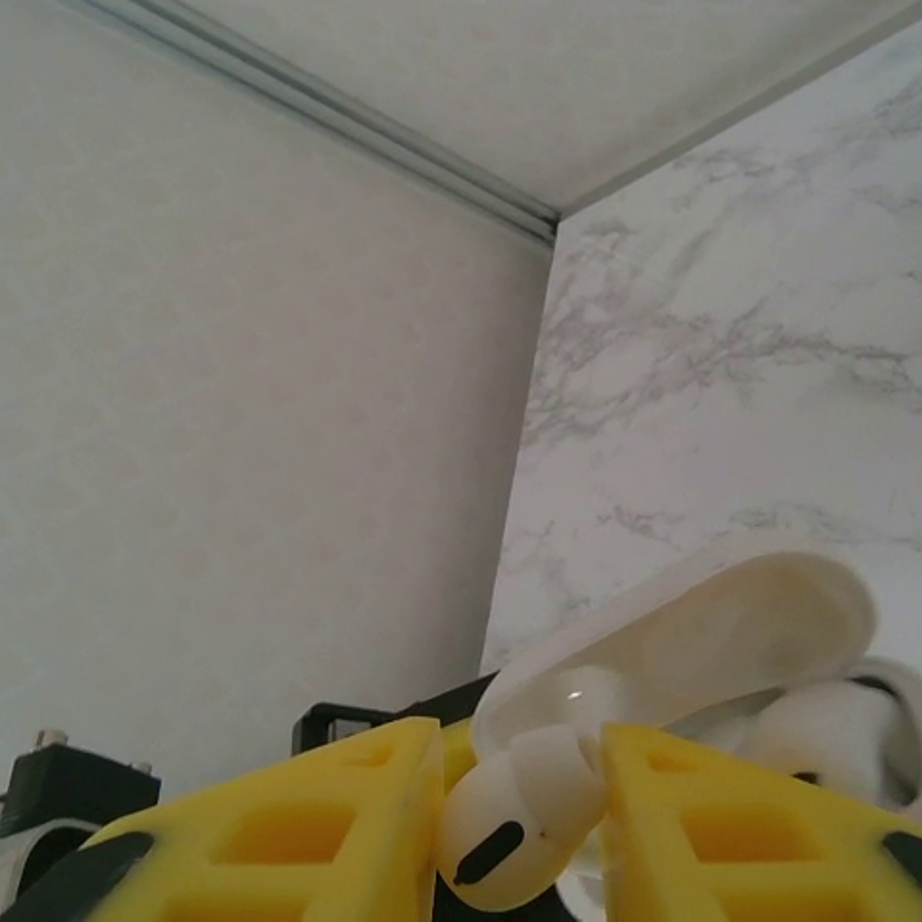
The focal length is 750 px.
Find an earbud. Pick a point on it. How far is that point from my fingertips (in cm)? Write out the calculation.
Where the fingertips would meet: at (527, 746), depth ≈ 9.4 cm
Earbud: at (527, 805), depth ≈ 9.0 cm
Forward = object depth − fingertip depth = 9.0 − 9.4 = -0.4 cm
Right of the fingertips ≈ 0.0 cm
Down from the fingertips ≈ 0.6 cm
Straight-line distance = √(forward² + right² + down²) = √((-0.4)² + 0.0² + 0.6²) = 0.7 cm
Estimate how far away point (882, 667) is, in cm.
9.3
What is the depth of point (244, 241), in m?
0.687
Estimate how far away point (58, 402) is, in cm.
58.7
